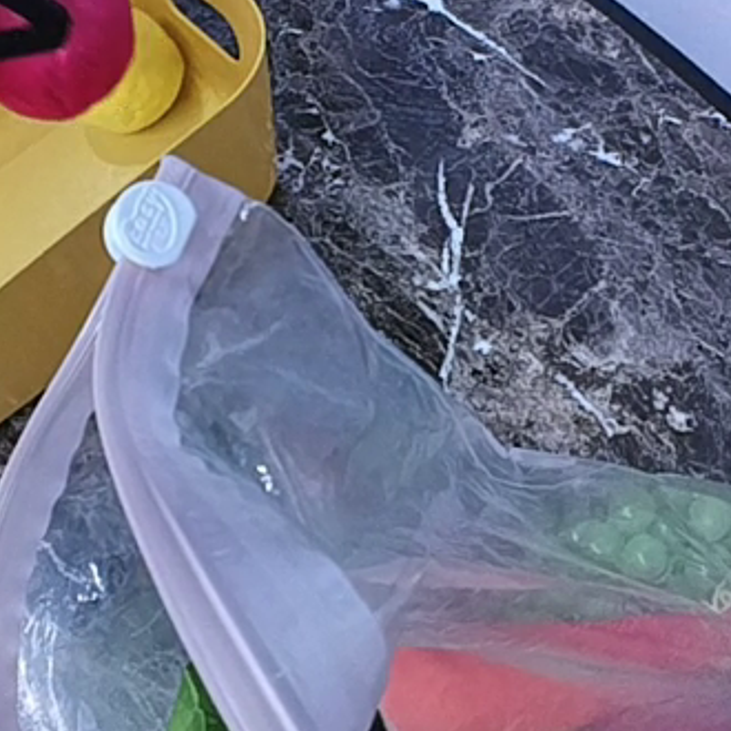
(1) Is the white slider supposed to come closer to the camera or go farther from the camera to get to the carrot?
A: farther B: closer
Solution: A
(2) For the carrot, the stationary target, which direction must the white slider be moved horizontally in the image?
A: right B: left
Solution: A
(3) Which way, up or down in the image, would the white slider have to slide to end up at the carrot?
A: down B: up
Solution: A
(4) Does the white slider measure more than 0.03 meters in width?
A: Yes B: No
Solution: B
